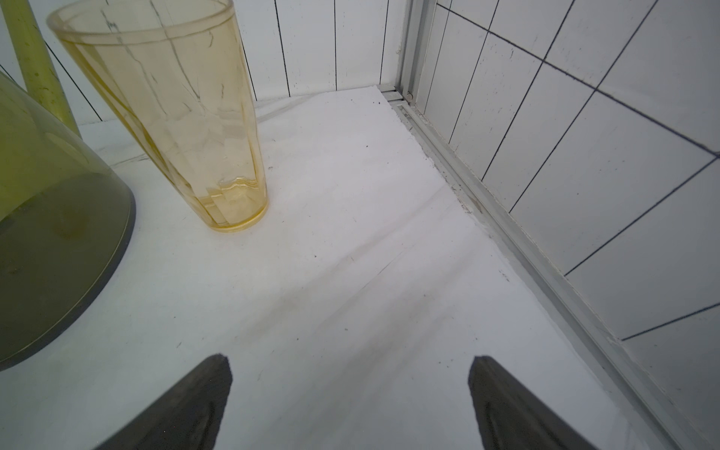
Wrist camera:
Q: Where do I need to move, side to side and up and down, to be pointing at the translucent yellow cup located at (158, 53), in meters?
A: left 0.091 / up 0.102
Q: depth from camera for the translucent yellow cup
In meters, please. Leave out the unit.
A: 0.116
